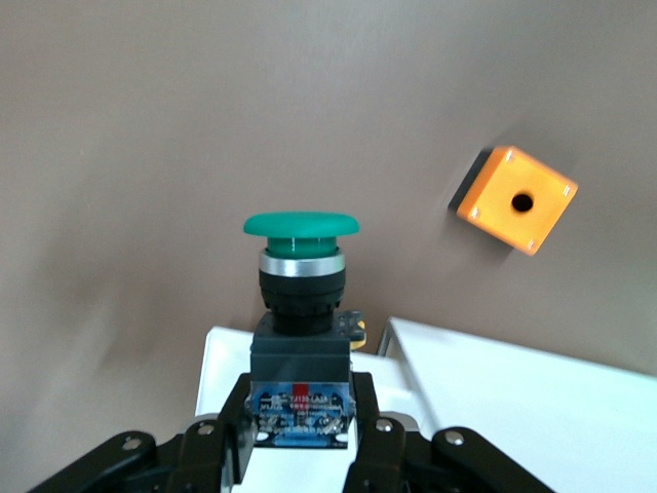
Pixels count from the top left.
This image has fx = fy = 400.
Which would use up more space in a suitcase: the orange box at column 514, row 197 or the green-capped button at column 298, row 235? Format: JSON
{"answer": "the orange box"}
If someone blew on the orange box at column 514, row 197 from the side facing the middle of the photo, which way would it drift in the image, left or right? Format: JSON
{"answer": "right"}
